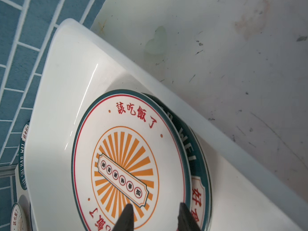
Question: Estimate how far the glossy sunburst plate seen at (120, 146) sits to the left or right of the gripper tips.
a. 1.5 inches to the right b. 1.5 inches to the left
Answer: b

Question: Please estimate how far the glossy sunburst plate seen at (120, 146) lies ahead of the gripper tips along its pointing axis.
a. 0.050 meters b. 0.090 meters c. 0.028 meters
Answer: b

